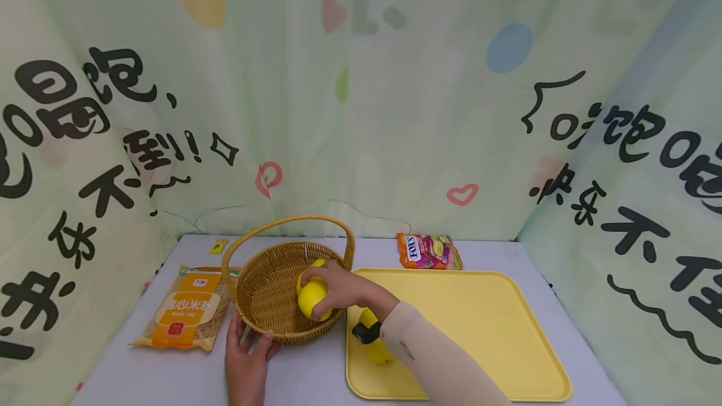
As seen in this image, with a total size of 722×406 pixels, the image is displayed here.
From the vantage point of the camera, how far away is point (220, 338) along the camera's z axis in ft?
1.849

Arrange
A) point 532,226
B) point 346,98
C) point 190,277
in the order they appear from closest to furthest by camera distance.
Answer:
point 346,98 → point 190,277 → point 532,226

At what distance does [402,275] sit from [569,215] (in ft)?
1.463

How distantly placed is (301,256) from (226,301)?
0.662ft

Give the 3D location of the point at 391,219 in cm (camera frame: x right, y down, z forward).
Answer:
(11.4, 5.4, 78.8)

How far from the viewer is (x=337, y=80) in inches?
20.67

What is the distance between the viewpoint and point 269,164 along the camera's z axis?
2.233 ft

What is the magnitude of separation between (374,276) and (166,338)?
448mm

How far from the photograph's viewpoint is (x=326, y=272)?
537 mm

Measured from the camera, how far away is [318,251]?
69.3cm

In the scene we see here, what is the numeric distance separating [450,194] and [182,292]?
695mm

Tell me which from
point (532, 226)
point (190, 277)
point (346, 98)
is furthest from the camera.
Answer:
point (532, 226)

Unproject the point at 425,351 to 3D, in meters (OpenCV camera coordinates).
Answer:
(0.109, 0.242, 0.404)

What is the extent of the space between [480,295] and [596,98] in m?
0.516

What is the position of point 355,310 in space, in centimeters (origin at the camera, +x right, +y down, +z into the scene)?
(0.9, 27.5, 63.1)

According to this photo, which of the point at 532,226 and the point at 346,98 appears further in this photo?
the point at 532,226

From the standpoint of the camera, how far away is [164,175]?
67.2 centimetres

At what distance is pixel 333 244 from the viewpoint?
0.844 meters

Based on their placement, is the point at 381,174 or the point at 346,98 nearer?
the point at 346,98

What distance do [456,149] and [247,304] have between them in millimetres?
621

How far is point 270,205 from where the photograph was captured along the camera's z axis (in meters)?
0.733

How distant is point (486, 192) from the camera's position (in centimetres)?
72.8
